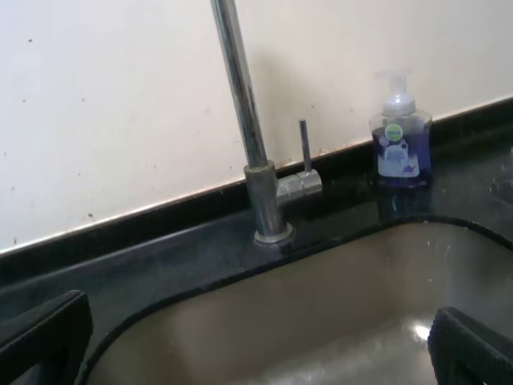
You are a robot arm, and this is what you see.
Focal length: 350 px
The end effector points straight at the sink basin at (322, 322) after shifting 71 mm right and 264 mm down.
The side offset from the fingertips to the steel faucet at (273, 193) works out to 10 mm right.
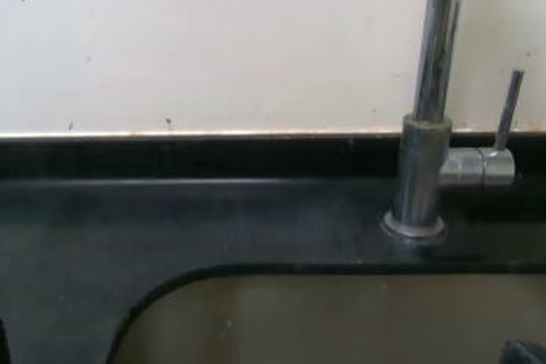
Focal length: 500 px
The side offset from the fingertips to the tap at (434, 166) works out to 146 mm right.
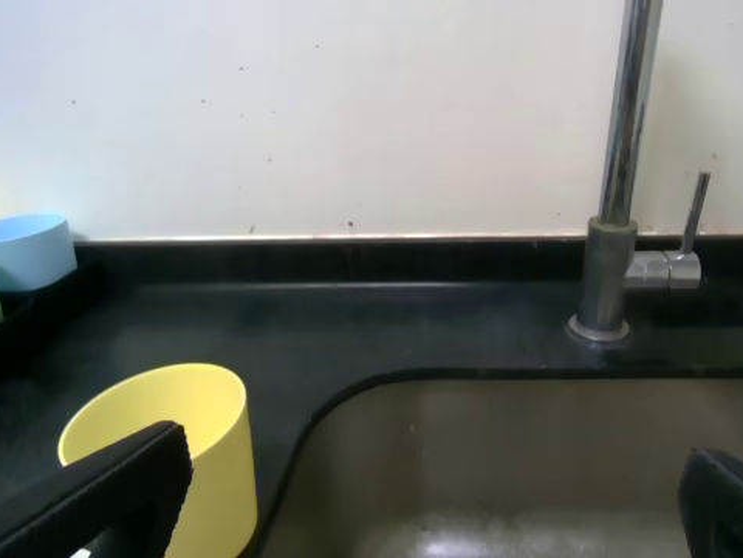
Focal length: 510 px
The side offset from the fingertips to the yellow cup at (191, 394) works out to 130 mm left.
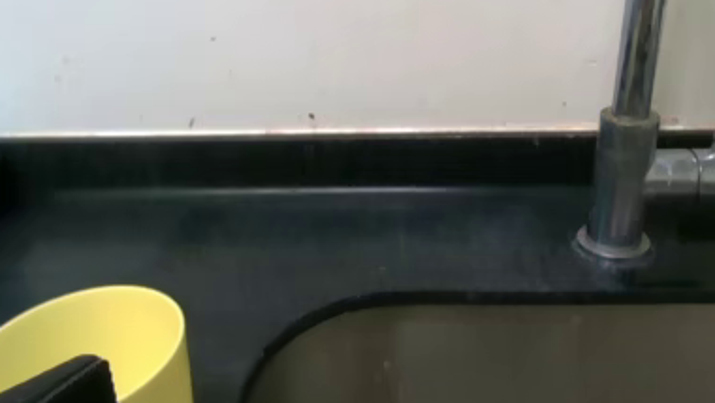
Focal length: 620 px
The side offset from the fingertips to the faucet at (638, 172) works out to 146 mm right.
